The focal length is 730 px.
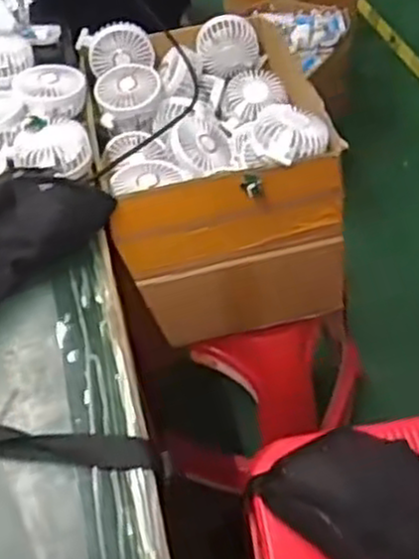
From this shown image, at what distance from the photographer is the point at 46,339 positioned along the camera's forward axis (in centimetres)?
68.9

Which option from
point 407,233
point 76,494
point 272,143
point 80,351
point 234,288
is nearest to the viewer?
point 76,494

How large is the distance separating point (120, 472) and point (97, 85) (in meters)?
0.523

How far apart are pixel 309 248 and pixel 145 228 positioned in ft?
0.634

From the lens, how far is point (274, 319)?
2.979 feet

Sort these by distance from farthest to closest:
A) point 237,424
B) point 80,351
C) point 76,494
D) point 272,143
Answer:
point 237,424, point 272,143, point 80,351, point 76,494

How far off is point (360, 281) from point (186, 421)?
498 millimetres

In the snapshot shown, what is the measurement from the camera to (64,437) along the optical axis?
619 mm

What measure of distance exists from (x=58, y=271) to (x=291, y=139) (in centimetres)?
27.9

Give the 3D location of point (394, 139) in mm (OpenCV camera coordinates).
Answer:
(456, -345, 1767)

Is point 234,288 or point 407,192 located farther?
point 407,192

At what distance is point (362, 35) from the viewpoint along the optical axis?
1.904 metres

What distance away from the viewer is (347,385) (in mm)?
1273

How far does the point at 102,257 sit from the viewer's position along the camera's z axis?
0.744 meters

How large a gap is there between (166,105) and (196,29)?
113 mm

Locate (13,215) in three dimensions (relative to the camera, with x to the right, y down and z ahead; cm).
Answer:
(-19.1, -6.3, 71.5)

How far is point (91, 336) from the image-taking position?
2.245ft

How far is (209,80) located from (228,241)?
27.3cm

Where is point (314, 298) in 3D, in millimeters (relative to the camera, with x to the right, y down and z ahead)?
(128, 20, 906)

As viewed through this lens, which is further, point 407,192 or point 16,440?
point 407,192

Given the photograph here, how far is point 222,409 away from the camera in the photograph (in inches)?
52.08

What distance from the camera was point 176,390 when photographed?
133.0cm

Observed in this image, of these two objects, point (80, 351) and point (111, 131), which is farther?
point (111, 131)
